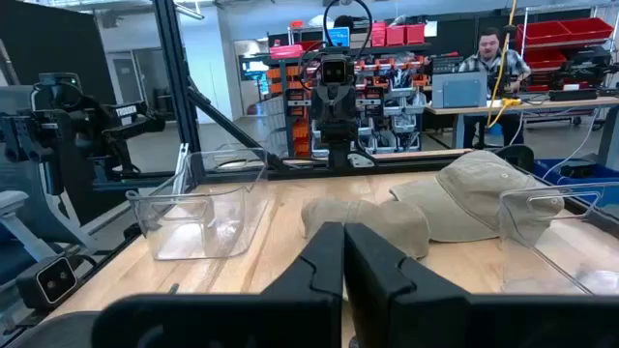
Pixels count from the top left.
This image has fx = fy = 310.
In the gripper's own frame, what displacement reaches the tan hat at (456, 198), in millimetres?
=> 201 millimetres right, 134 millimetres down, 320 millimetres forward.
